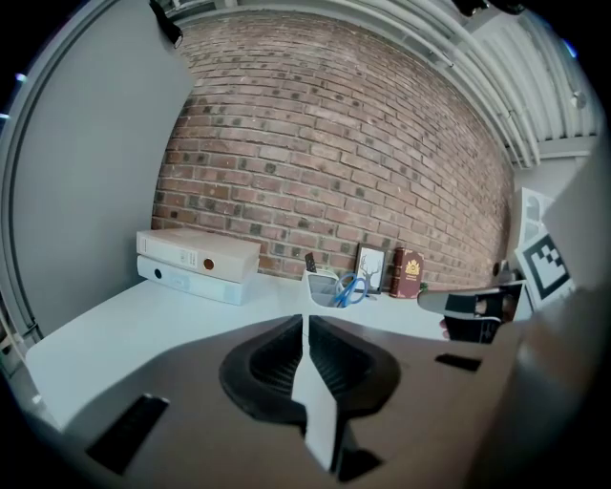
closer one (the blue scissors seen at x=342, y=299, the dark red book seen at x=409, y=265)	blue scissors
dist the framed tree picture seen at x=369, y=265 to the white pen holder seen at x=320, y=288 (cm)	31.5
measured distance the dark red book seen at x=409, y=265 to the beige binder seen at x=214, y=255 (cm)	73.4
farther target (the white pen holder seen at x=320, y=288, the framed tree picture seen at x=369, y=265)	framed tree picture
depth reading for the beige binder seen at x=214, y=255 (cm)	28.6
